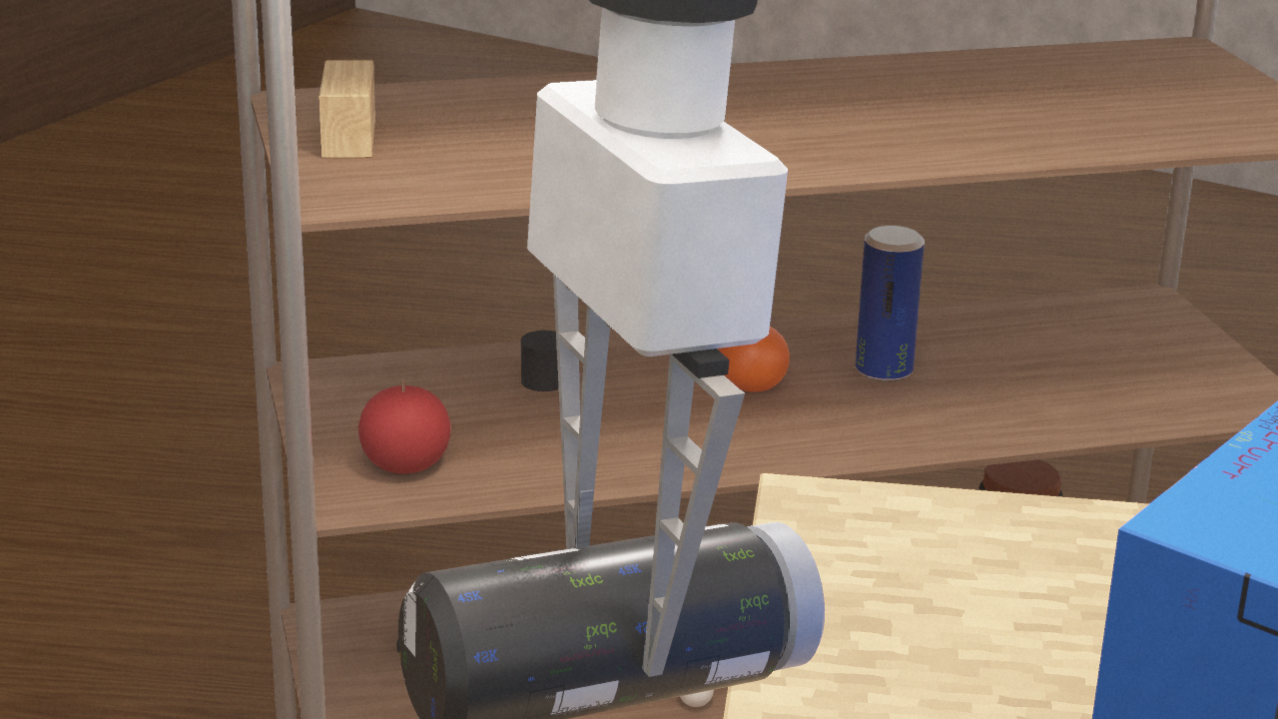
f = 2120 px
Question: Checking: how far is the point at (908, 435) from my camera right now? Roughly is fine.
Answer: Depth: 6 ft.

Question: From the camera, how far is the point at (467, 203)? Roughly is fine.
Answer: That's 5 ft.

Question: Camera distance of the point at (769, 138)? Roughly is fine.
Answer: Somewhere near 6 ft.

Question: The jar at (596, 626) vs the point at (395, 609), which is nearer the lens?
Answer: Should be the jar at (596, 626).

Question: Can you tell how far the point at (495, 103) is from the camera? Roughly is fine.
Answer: 6 ft from the camera.

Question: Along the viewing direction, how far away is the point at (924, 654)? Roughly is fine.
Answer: 4 ft from the camera.

